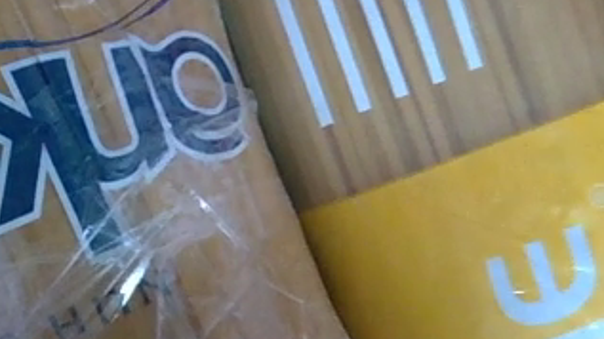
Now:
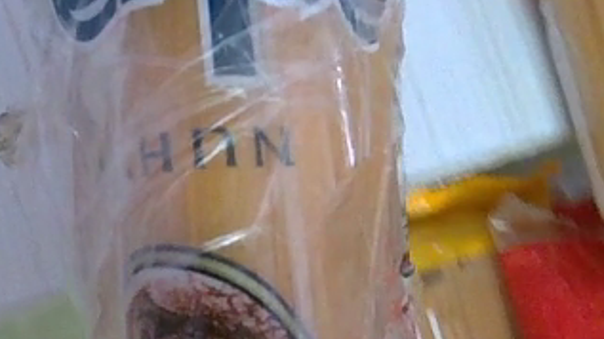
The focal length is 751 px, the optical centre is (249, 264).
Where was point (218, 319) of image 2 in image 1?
moved
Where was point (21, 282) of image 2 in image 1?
out of view
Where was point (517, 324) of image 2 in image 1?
out of view
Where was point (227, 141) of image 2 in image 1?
moved
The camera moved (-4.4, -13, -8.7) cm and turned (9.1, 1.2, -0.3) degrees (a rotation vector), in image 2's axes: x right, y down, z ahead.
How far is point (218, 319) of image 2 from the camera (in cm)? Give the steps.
Same point in image 1: it moved, so can't triangulate
Estimated depth ~ 6.6 cm
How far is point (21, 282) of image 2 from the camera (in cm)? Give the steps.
Same point in image 1: out of view, so can't triangulate
Estimated depth ~ 14.0 cm
